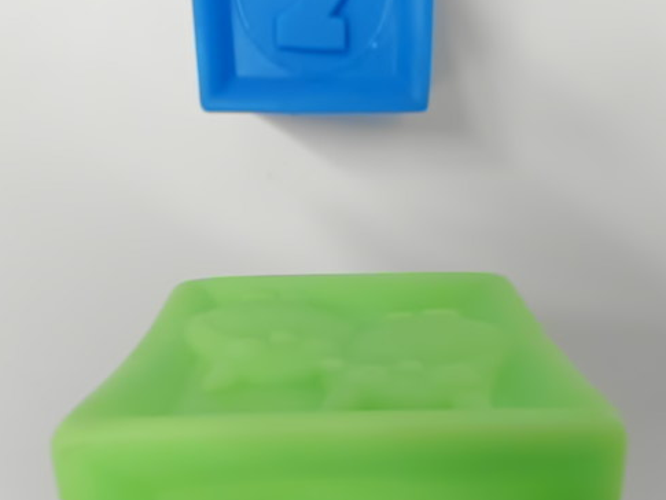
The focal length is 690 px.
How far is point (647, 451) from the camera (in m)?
0.246
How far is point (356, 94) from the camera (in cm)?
16.4
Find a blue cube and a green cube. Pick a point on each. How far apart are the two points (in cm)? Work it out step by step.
Blue cube: at (298, 36), depth ≈ 15.9 cm
Green cube: at (378, 447), depth ≈ 6.9 cm
Gap in the image plane ≈ 7.5 cm
Depth gap = 15.9 − 6.9 = 9.0 cm
Straight-line distance = √(gap in the image plane² + depth gap²) = √(7.5² + 9.0²) = 11.7 cm
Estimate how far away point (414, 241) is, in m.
0.225
